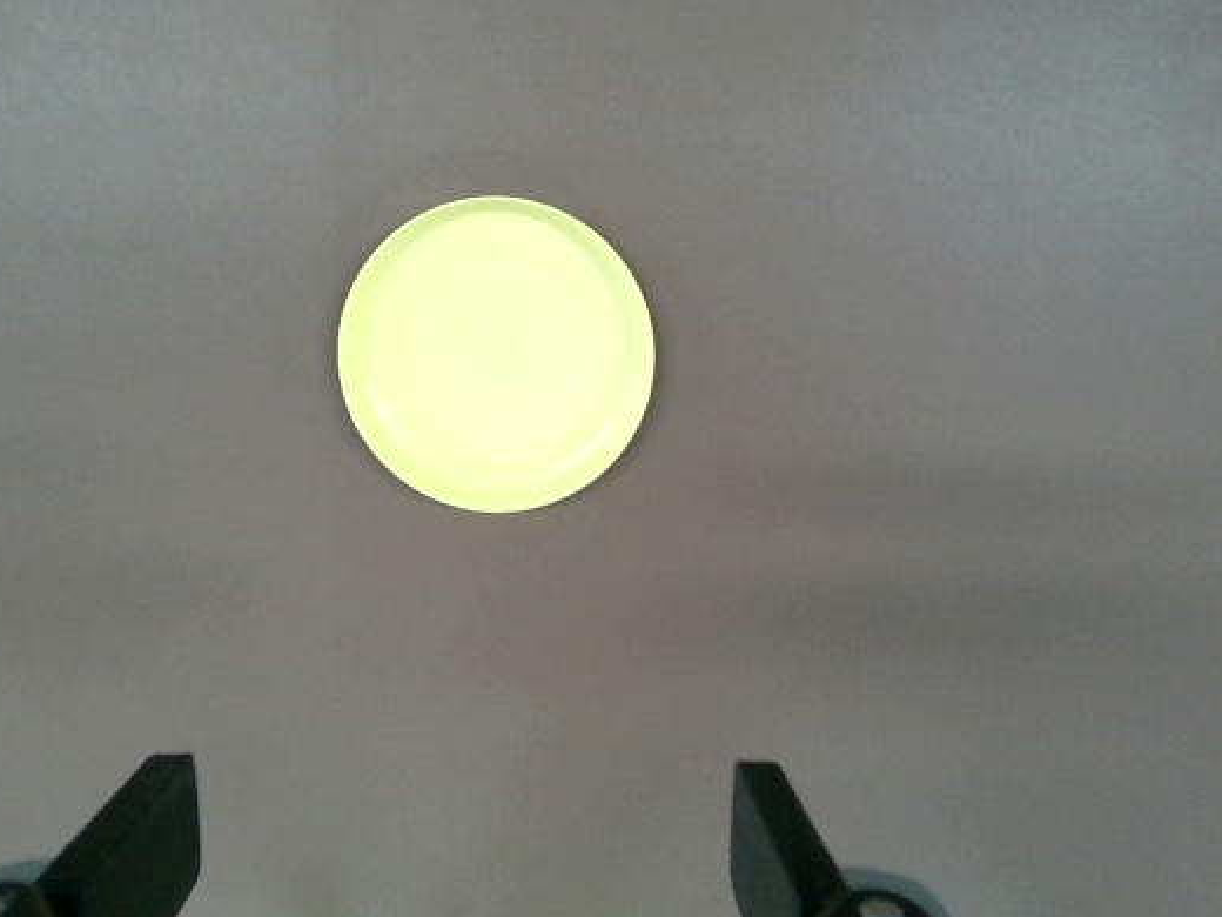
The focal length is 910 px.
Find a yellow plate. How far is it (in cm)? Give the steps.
Pixel: (494, 353)
Edges: (339, 355), (654, 355)
Apparent span = 654 - 339 = 315 px
Physical span: about 18.6 cm
Depth = focal length * physical span / apparent span = 910 * 18.6 / 315 = 53.7 cm
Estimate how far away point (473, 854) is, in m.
0.629
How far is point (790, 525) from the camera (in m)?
0.570
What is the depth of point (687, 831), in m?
0.621
